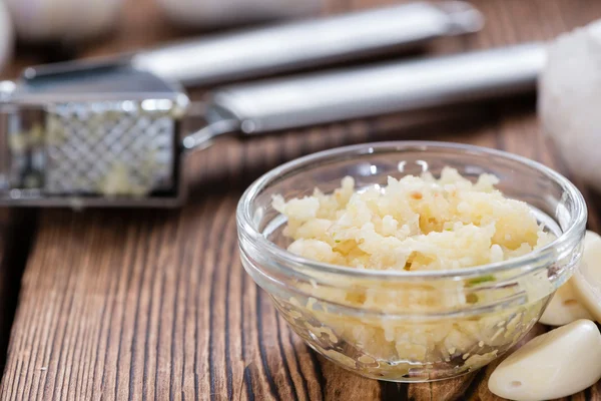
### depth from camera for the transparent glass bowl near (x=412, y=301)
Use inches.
roughly 12.0 inches

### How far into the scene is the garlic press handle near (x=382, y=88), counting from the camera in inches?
roughly 19.3 inches

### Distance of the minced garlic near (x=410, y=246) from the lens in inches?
roughly 12.4 inches

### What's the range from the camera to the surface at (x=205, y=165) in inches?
roughly 18.9 inches

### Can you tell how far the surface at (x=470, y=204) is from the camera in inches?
roughly 13.1 inches

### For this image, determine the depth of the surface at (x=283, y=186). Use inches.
roughly 14.5 inches

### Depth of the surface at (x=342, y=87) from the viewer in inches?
roughly 19.3 inches

